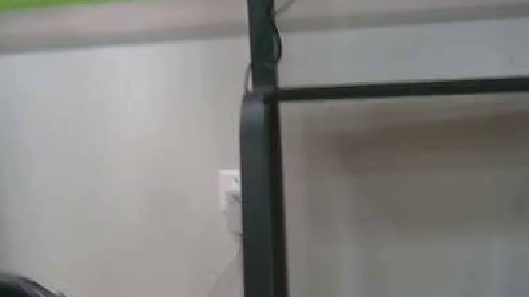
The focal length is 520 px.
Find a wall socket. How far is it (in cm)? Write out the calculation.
Position in the image: (230, 177)
Edge pixels: (228, 169), (232, 233)
Span in the image = sqrt((232 - 228)^2 + (233 - 169)^2) = 64 px
Physical span ≈ 12.9 cm
Depth = focal length * physical span / span in the image = 520 * 12.9 / 64 = 104.8 cm
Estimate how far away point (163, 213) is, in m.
1.097
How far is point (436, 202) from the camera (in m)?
1.011
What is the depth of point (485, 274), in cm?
102.6
